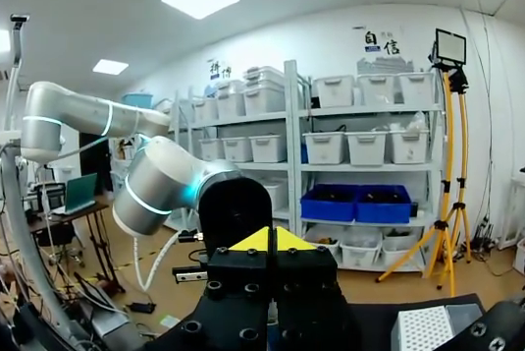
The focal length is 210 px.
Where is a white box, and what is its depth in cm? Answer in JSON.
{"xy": [268, 147], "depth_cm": 174.9}
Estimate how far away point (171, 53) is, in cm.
278.1
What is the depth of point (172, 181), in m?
0.28
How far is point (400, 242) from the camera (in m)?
1.43
